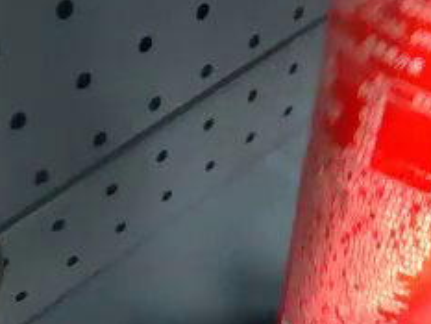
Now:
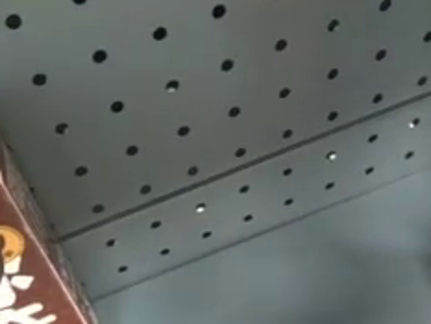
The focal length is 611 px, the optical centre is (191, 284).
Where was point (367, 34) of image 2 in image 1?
[51, 55]
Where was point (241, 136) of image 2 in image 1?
out of view
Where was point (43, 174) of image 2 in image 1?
out of view
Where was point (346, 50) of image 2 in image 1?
[27, 84]
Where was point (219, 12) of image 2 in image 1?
out of view
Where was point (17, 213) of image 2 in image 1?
out of view
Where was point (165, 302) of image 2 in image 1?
out of view
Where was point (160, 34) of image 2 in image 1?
out of view
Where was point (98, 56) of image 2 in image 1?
out of view
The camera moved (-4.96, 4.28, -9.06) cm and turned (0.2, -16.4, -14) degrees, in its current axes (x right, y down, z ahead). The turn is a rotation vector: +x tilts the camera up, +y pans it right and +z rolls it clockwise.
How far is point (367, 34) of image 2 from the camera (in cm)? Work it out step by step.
Same point in image 1: (51, 55)
Lens distortion: small
Corrected for the turn = (51, 55) rotated by (-0.2, 16.4, 14) degrees = (285, 54)
Parallax in x = 285 − 367 = -82 px
Pixels from centre = 285 − 191 = 94 px
Depth = (focal length × move right − pixels from centre × move ahead) / parallax = (611 × (-4.96) − 94 × (-9.06)) / (-82) = (-3030.56 − (-851.64)) / (-82) = -2178.92 / (-82) = 26.6 cm
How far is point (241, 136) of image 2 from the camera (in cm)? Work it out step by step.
Same point in image 1: out of view, so can't triangulate
Depth by eye ≈ 28.4 cm
